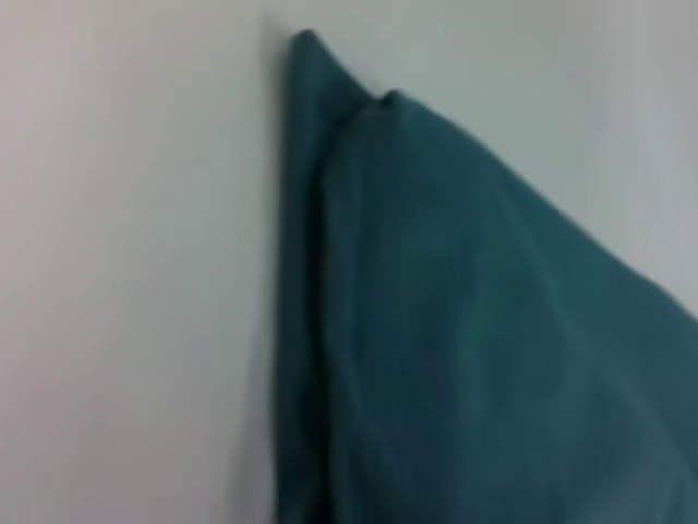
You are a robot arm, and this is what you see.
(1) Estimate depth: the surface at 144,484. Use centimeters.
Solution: The depth is 16.4 centimeters.
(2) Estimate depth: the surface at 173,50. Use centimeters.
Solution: The depth is 20.2 centimeters.
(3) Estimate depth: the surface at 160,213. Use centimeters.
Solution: The depth is 18.6 centimeters.
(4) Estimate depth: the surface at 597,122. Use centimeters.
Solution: The depth is 50.2 centimeters.
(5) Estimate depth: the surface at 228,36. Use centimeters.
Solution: The depth is 22.1 centimeters.
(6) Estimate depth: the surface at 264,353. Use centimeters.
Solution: The depth is 20.3 centimeters.
